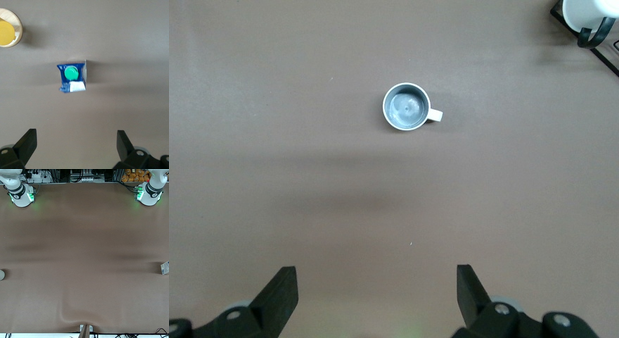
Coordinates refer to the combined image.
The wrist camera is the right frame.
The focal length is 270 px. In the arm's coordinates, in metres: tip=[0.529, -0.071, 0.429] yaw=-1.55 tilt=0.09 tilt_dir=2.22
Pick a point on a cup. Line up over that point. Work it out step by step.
Cup: at (408, 108)
Spot straight below the gripper: (403, 163)
Error right in the image ≈ 0.010 m
Error up in the image ≈ 0.117 m
Image right, in the arm's axes = (cos(yaw), sin(yaw)) = (cos(-1.55), sin(-1.55)) = (0.021, -1.000)
Image up, in the arm's axes = (-sin(yaw), cos(yaw)) = (1.000, 0.021)
Move = error right * image right + error up * image up = 0.010 * (0.021, -1.000) + 0.117 * (1.000, 0.021) = (0.117, -0.008) m
New position = tip + move = (0.529, -0.071) + (0.117, -0.008) = (0.646, -0.079) m
Distance to move = sqrt(0.117^2 + (-0.008)^2) = 0.117 m
Lined up before moving (within 0.02 m)? 0.117 >= 0.02, so no
